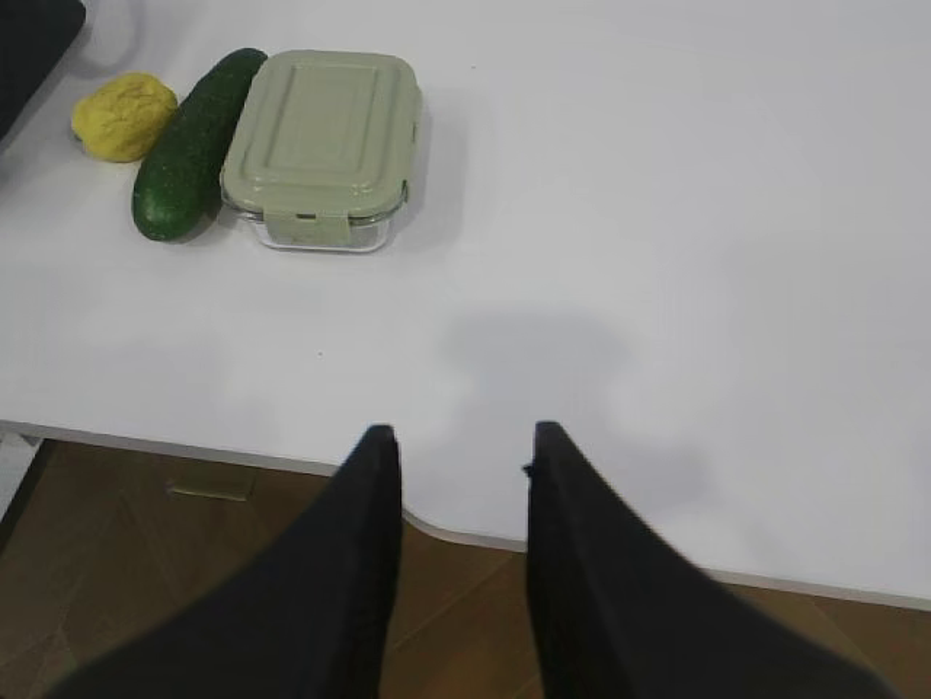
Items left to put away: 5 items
Q1. fingers -> the spot near x=438, y=529: lateral, vertical, depth, in centimeters? Just the number. Positive means right and down and forward.
A1. -0.9, 16.9, 18.4

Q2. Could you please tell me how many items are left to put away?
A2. There are 5 items left to put away.

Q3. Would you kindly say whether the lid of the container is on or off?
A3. The lid is on the container.

Q4. The lunch box near x=323, y=146, relative to the gripper: left side or right side?
A4. left

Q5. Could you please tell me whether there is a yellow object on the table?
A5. Yes, there is.

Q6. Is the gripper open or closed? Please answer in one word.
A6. Open

